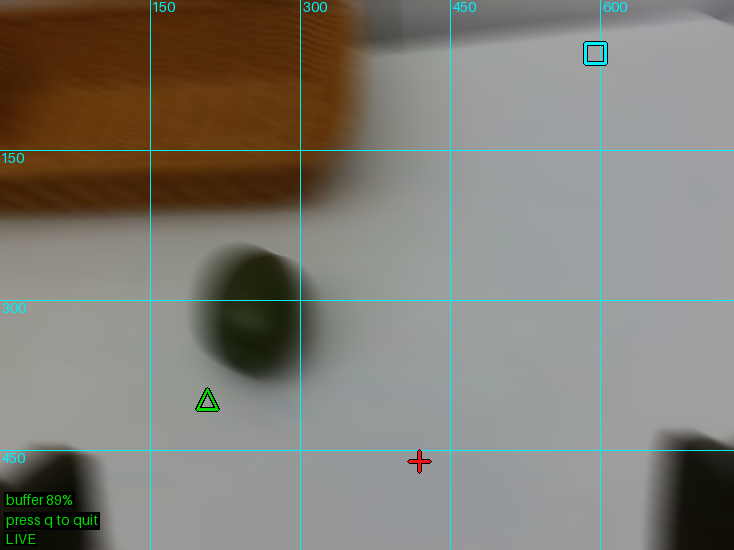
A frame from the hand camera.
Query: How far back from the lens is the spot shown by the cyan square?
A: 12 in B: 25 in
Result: B
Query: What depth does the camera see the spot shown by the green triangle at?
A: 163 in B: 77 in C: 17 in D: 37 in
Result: C
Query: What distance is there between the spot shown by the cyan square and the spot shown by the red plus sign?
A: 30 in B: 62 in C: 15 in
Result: C
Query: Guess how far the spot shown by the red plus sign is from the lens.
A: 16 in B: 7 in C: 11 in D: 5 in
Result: A
